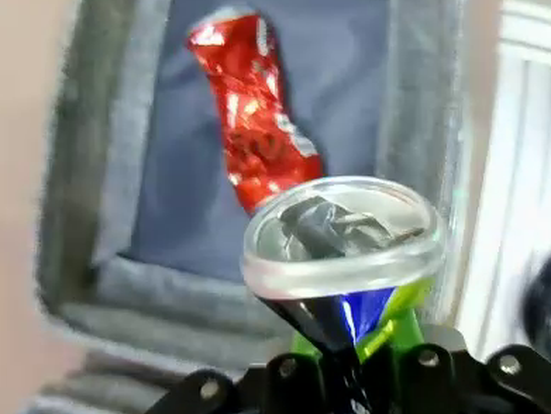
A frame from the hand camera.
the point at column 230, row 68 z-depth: 29.7 centimetres.
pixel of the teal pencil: Not in view.
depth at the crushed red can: 29.8 centimetres.
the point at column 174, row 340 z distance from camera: 27.7 centimetres.
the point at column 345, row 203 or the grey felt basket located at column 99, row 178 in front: The point at column 345, row 203.
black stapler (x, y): Not in this picture.
